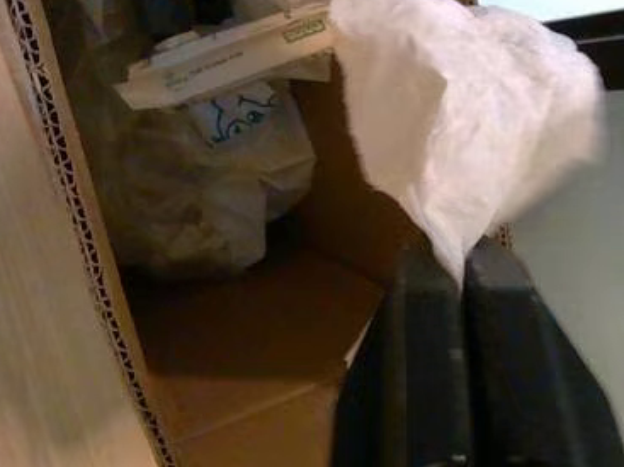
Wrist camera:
1. Camera-to-flat white carton at (215, 51) range, in cm? Tell me briefly.
Close to 35.3 cm.
2. Camera-to-spot at (16, 291) range, in cm? Tell me briefly.
Close to 60.4 cm.
3. Camera-to-crumpled white tissue at (463, 109) range, in cm? Tell me briefly.
Close to 9.7 cm.
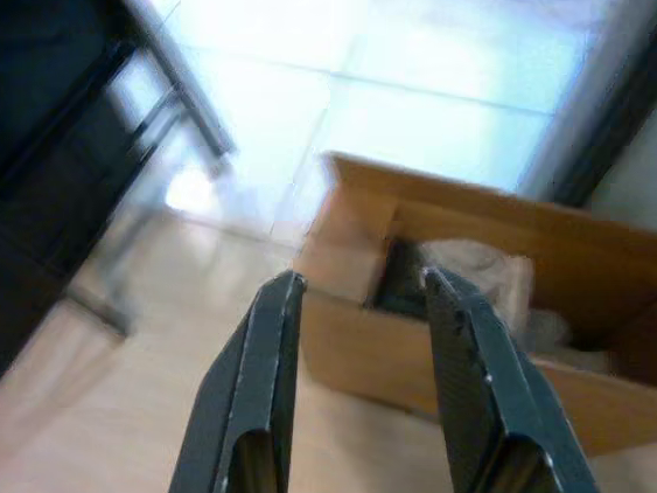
4. Camera-to-spot at (141, 348) range, in cm? Tell me briefly.
Close to 80.9 cm.
5. Camera-to-spot at (184, 203) range, in cm? Tell me briefly.
Close to 95.0 cm.
6. Camera-to-spot at (27, 167) range, in cm? Tell me briefly.
Close to 63.0 cm.
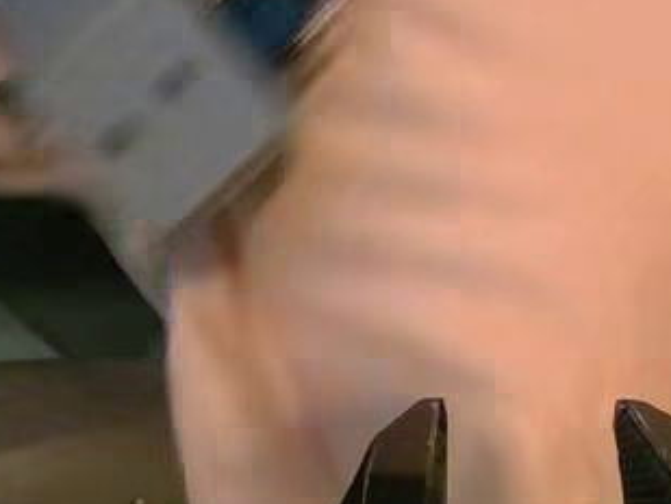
7. Camera-to-spot at (94, 470) range, in cm? Tell me briefly.
Close to 32.5 cm.
8. Camera-to-spot at (296, 435) range, in cm? Tell me briefly.
Close to 20.1 cm.
9. Camera-to-spot at (294, 387) range, in cm? Tell me briefly.
Close to 20.1 cm.
